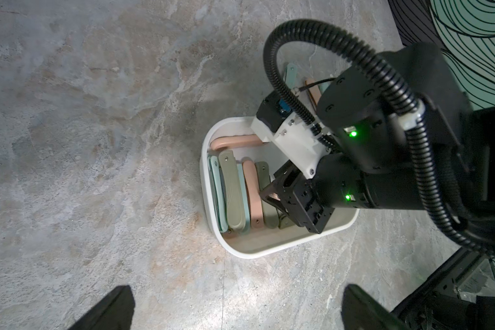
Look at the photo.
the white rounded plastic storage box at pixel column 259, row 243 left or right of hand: Right
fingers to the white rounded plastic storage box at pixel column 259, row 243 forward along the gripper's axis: 5.9 inches
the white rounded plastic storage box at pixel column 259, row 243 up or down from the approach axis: Down
